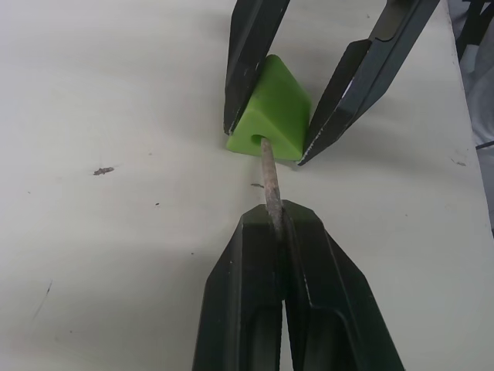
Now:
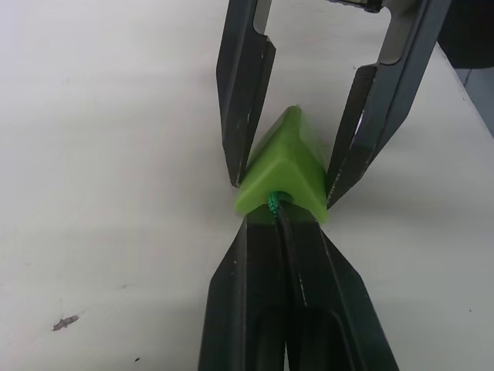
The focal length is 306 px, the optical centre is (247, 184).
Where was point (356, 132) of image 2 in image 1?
[343, 96]
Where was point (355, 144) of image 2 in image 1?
[340, 107]
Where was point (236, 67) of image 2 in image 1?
[249, 17]
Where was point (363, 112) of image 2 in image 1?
[353, 79]
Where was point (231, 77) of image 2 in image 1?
[243, 25]
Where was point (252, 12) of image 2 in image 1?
out of view
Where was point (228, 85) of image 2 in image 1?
[239, 32]
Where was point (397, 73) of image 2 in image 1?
[389, 52]
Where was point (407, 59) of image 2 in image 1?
[400, 42]
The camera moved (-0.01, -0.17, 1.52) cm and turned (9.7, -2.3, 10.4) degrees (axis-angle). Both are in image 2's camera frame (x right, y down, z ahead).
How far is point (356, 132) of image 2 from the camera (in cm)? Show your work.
In image 1: (343, 96)
Lens distortion: small
With the camera's turn undone = (343, 96) rotated by (-9.7, 2.3, -10.4) degrees = (340, 133)
Parallax in x = 340 - 356 = -16 px
Pixels from centre = 340 - 247 = 93 px
Depth = (focal length * move right - pixels from centre * move ahead) / parallax = (306 * (-0.01) - 93 * 1.52) / (-16) = (-3.06 - 141.36) / (-16) = -144.42 / (-16) = 9.0 cm
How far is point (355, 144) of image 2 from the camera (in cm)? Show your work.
In image 1: (340, 107)
Lens distortion: small
With the camera's turn undone = (340, 107) rotated by (-9.7, 2.3, -10.4) degrees = (340, 143)
Parallax in x = 340 - 355 = -15 px
Pixels from centre = 340 - 247 = 93 px
Depth = (focal length * move right - pixels from centre * move ahead) / parallax = (306 * (-0.01) - 93 * 1.52) / (-15) = (-3.06 - 141.36) / (-15) = -144.42 / (-15) = 9.6 cm
